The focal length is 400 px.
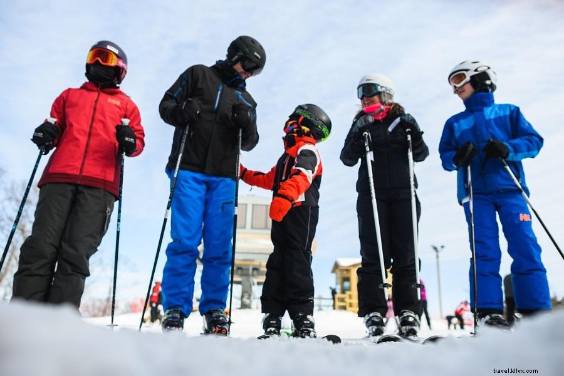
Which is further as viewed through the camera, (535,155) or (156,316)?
(156,316)

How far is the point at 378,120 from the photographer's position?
4.20 m

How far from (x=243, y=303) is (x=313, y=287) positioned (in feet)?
37.7

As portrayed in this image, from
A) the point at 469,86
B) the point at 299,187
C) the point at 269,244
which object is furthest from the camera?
the point at 269,244

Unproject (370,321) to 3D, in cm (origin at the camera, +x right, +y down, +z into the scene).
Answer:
(75, 113, 341)

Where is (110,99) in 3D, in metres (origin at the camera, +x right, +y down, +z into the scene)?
(-1.57, -0.80, 3.67)

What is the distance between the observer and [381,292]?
3504 millimetres

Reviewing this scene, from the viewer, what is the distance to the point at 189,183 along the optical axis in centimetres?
341

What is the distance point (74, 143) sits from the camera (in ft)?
10.9

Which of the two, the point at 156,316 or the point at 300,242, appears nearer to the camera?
the point at 300,242

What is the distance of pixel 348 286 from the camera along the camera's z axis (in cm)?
1902

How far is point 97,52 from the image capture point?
3.72 meters

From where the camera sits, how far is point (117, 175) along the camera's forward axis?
351 cm

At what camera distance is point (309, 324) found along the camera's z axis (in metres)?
3.19

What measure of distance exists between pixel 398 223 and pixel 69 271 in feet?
9.11

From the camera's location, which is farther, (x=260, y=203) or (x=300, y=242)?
(x=260, y=203)

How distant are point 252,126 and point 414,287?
6.63 feet

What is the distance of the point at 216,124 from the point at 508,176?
2676 mm

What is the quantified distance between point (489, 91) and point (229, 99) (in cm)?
262

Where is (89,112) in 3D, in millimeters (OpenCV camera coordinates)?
(-1684, -660, 3516)

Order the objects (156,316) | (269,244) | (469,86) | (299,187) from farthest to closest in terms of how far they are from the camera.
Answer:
(269,244)
(156,316)
(469,86)
(299,187)

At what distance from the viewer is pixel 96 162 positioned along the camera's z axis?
11.0 feet

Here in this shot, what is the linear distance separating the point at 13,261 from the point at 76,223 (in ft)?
56.1
